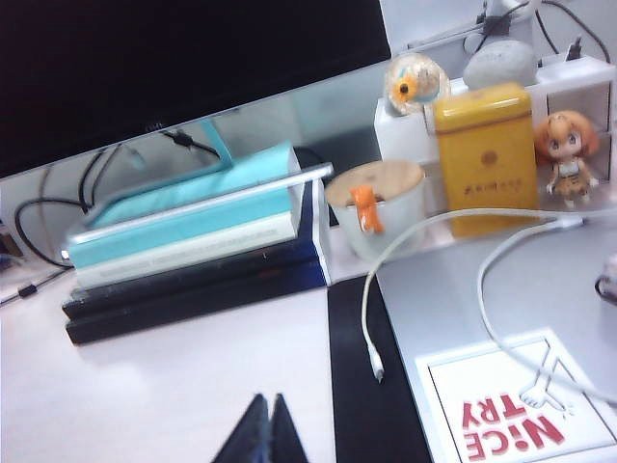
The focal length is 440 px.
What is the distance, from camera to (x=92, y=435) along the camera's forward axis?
1.193 feet

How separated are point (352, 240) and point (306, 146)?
0.250 metres

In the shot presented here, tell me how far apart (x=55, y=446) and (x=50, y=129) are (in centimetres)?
33.1

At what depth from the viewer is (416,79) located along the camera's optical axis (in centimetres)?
46.4

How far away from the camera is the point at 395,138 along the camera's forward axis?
488 mm

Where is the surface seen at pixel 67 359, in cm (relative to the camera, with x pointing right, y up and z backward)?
(-26.7, -14.0, -47.8)

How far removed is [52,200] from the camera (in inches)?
26.03

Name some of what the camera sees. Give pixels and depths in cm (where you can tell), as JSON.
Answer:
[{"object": "white cable", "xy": [409, 232]}, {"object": "laptop", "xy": [521, 318], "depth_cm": 31.3}, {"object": "desk", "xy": [164, 386], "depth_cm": 39.4}, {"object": "black mat", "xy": [371, 404], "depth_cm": 30.5}]

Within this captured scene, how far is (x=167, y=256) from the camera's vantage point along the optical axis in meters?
0.486

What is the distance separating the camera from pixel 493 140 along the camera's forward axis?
0.408m

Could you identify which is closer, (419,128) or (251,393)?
(251,393)

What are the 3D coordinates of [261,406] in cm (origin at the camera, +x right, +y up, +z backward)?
(-1.1, -3.6, -8.9)

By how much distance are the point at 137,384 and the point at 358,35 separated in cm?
40.9

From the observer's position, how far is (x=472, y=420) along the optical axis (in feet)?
0.835

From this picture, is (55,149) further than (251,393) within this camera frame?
Yes

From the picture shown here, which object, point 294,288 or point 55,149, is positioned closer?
point 294,288

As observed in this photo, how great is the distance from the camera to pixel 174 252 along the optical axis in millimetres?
484

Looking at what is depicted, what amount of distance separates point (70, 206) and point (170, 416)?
0.447 metres
